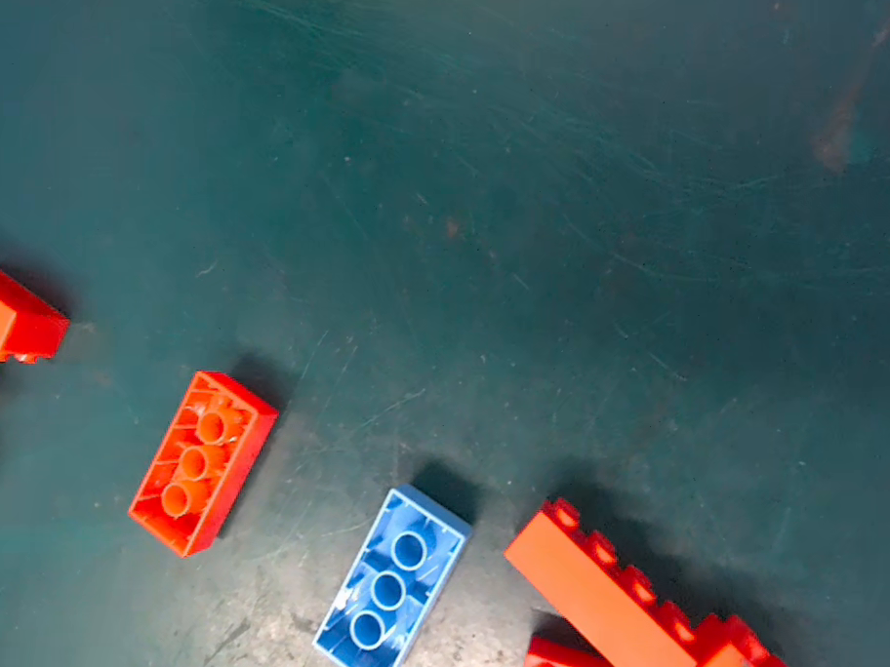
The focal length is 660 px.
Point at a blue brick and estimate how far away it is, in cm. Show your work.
Position in the image: (417, 535)
Edges: (352, 568), (430, 609)
Apparent span = √((430 − 352)² + (609 − 568)²) = 88 px
Physical span ≈ 3.3 cm
Distance = focal length × physical span ÷ apparent span = 660 × 3.3 ÷ 88 = 24.8 cm
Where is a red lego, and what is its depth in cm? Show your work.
Position in the image: (222, 422)
Edges: (161, 445), (242, 485)
Apparent span = √((242 − 161)² + (485 − 445)²) = 90 px
Physical span ≈ 3.8 cm
Distance = focal length × physical span ÷ apparent span = 660 × 3.8 ÷ 90 = 27.9 cm
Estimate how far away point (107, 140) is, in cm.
30.8
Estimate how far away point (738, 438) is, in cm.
23.2
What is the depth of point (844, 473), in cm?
22.3
